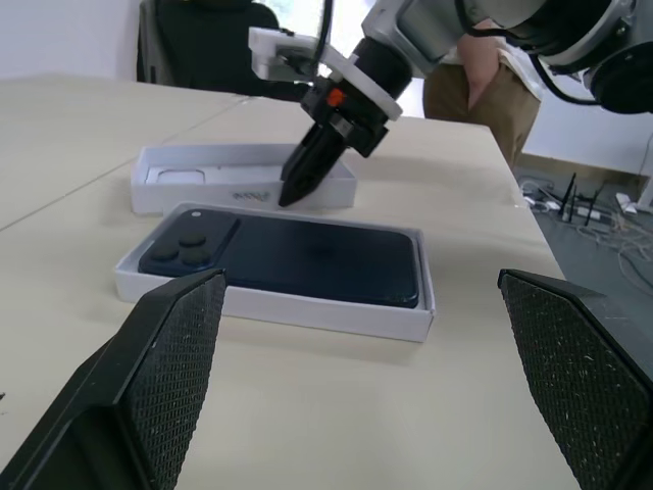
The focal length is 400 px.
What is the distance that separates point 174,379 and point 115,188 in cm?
32.5

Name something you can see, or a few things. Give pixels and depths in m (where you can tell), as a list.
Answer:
- white box [306,308]: 0.211 m
- lid [199,179]

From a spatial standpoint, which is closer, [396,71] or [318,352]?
[318,352]

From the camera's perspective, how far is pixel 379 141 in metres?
0.294

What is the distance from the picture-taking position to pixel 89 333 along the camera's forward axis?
0.200 meters

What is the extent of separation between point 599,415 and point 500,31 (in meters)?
0.282

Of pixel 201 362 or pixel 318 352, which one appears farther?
pixel 318 352

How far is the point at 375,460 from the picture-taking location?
154 millimetres

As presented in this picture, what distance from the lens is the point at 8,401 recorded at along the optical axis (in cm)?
16.6

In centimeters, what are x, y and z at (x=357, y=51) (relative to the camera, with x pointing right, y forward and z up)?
(2.2, 28.8, 14.2)

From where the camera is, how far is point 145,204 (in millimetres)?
304

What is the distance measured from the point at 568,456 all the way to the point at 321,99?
25.8 cm

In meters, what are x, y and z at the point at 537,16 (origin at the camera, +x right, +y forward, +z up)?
(0.134, 0.252, 0.148)

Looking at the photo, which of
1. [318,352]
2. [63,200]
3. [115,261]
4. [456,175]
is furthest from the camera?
[456,175]

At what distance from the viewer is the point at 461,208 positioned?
36.8 cm

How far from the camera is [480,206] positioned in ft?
1.236

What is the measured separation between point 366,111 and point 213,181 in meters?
0.160

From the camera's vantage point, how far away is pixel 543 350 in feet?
0.271
